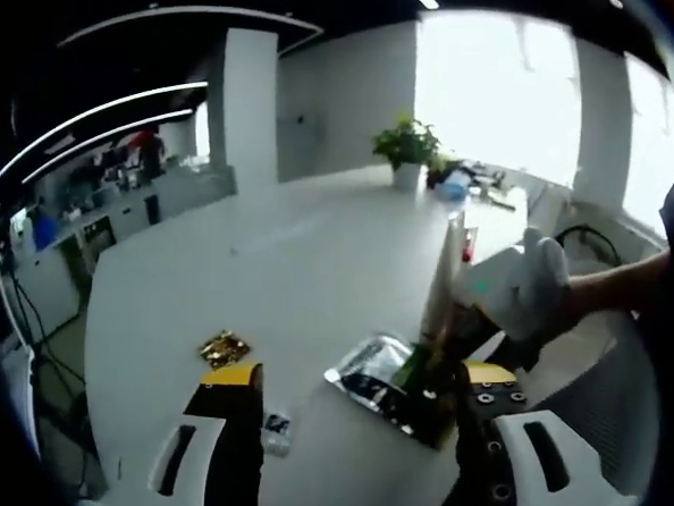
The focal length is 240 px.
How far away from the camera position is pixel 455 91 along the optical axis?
5.665 feet

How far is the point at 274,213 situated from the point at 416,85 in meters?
2.179

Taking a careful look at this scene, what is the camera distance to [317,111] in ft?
8.686

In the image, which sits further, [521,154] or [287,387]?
[521,154]

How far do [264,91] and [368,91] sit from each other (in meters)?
1.170

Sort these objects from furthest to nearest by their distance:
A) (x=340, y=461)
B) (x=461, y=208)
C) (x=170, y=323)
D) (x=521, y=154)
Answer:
(x=521, y=154), (x=461, y=208), (x=170, y=323), (x=340, y=461)

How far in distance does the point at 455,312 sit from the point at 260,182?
2.845 metres

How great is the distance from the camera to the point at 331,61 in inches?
88.73

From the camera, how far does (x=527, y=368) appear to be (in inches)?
5.55

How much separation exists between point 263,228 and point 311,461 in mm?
612

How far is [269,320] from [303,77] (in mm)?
3250

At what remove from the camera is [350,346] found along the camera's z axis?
303 mm

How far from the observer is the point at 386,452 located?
171mm

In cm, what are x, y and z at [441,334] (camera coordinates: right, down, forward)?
(12.5, 9.7, 25.8)

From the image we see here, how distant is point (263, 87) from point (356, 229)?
8.417 ft

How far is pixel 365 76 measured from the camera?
84.63 inches

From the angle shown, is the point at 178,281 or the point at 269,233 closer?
the point at 178,281

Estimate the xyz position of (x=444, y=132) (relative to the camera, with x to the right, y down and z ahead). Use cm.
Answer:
(102.8, -119.9, 198.4)

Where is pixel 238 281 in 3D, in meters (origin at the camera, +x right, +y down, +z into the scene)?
(-0.192, 0.055, 0.441)

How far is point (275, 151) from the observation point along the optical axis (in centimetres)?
271.1

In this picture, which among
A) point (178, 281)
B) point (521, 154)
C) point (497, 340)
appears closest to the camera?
point (497, 340)

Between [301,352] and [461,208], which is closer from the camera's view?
[301,352]

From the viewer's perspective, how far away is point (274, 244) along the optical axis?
58.3cm
